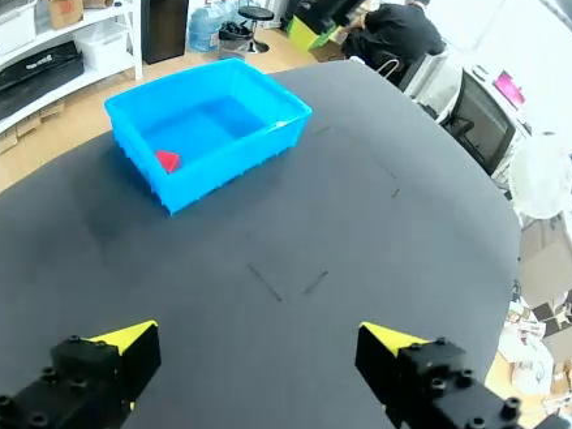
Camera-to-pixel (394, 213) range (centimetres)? 40.0cm
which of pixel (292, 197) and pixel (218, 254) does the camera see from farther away pixel (292, 197)
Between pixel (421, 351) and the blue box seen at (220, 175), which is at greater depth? the blue box seen at (220, 175)
